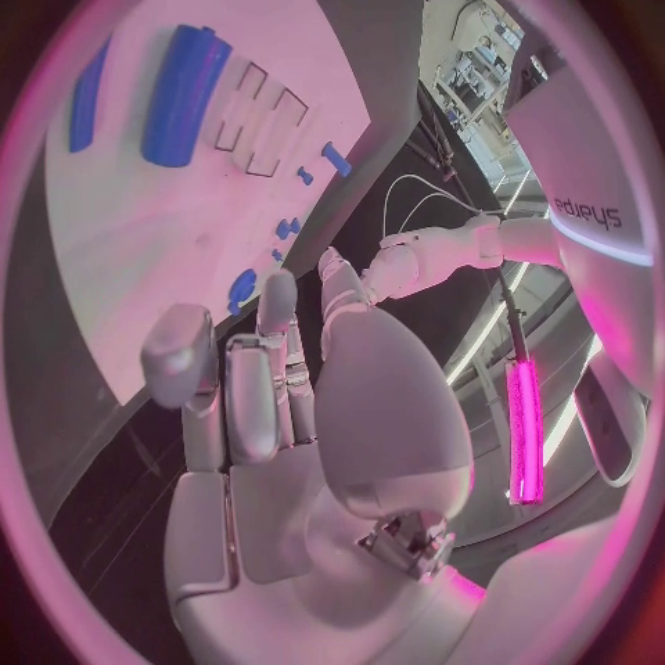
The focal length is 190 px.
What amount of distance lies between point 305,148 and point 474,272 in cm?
121.2

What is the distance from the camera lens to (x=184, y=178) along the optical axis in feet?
0.319

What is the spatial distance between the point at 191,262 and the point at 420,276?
0.405m

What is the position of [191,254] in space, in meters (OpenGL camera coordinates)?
(-0.137, 0.064, -0.158)

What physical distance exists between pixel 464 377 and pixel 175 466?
3465 millimetres

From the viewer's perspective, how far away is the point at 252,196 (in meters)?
0.183

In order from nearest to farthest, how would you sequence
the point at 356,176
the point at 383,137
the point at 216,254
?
the point at 216,254, the point at 383,137, the point at 356,176

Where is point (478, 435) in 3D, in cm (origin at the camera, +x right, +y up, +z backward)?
(209.0, -113.8, -190.3)

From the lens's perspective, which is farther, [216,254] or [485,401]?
[485,401]

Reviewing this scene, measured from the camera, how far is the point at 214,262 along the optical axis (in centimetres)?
20.4

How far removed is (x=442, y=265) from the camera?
14.49 inches

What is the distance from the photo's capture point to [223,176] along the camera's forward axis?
13.0 cm

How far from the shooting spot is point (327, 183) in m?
0.322

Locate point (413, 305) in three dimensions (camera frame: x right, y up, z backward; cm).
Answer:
(52.2, 12.6, -104.0)

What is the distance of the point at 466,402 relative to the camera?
2.295 metres

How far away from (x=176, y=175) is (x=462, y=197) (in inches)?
33.09

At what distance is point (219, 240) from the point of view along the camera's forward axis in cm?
18.6

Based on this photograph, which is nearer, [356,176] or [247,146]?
[247,146]

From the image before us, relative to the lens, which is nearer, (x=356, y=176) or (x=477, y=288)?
(x=356, y=176)

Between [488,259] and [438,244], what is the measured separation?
7.03 inches

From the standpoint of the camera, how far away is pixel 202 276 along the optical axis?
7.88 inches

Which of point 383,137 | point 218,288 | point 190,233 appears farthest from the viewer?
point 383,137

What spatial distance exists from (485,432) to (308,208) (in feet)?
9.599
